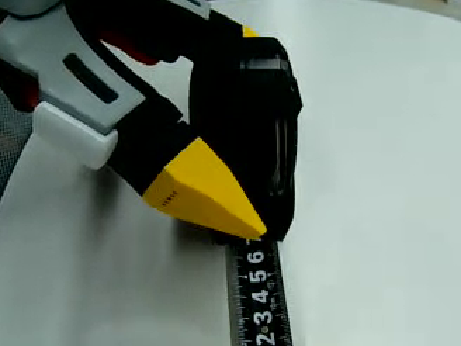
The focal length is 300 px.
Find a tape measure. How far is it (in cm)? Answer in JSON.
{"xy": [262, 331], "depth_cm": 11.5}
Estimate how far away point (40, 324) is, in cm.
12.4
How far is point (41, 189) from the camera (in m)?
0.170
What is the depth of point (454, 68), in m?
0.246
